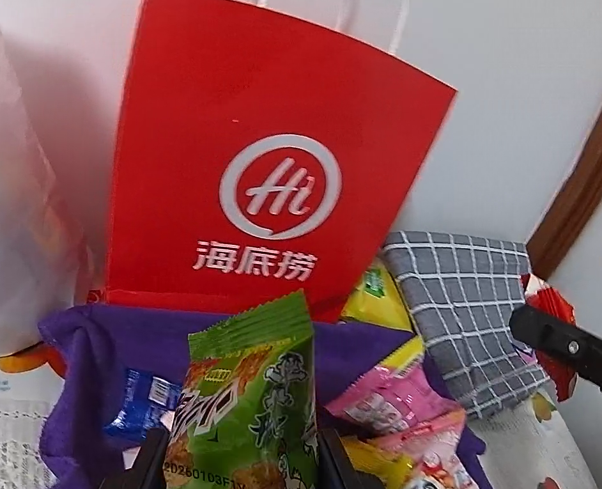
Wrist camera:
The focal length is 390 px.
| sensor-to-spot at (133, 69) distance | 18.9 cm |
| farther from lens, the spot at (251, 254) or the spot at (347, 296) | the spot at (347, 296) |
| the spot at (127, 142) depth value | 21.3 cm |
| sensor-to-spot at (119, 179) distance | 22.5 cm |
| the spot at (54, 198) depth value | 24.1 cm |
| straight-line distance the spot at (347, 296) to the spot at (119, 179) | 22.7 cm |
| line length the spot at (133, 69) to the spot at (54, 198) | 11.7 cm |
